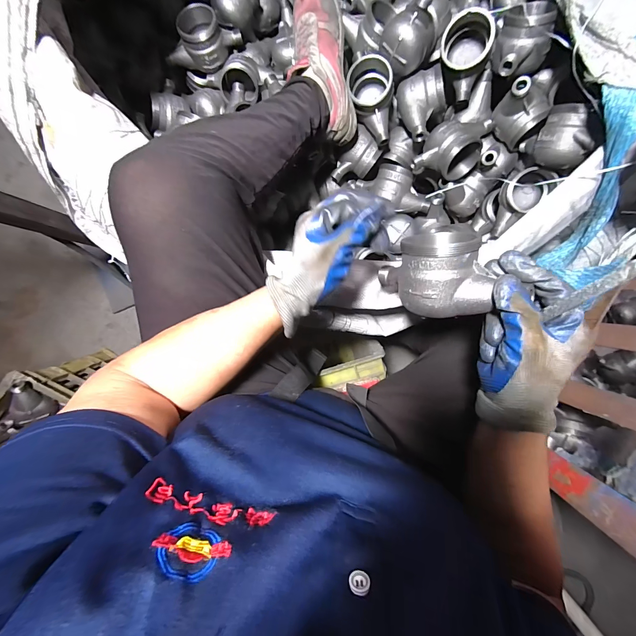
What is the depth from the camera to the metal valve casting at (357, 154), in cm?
62.1
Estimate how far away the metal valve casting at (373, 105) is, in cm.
53.8
